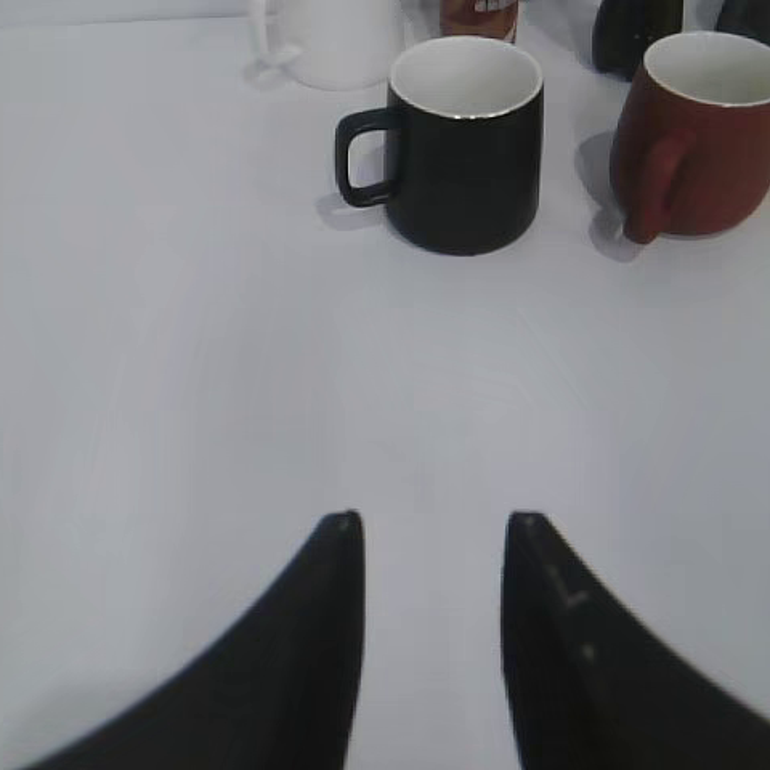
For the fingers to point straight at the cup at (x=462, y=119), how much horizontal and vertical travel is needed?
right by 1.9 centimeters; up by 4.7 centimeters

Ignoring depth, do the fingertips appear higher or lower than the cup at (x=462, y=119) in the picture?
lower

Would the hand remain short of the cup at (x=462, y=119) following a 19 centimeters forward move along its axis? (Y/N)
Y

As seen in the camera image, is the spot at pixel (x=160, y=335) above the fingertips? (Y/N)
Y

